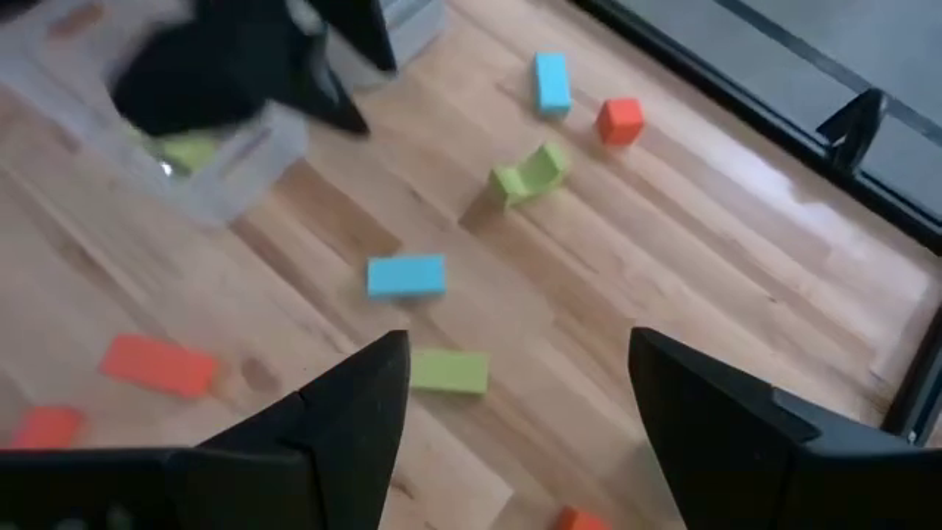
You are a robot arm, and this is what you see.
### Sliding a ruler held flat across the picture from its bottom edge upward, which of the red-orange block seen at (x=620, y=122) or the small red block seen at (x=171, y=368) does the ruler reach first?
the small red block

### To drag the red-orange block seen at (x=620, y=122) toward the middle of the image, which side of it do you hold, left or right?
left

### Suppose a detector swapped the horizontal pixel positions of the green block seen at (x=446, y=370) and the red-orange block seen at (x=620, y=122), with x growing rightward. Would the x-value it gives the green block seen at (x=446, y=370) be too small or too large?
too large

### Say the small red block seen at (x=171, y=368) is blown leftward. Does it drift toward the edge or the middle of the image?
the edge

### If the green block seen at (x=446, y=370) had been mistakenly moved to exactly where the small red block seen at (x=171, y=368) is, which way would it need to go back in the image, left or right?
right

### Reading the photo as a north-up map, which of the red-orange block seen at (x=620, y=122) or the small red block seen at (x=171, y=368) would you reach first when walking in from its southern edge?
the small red block

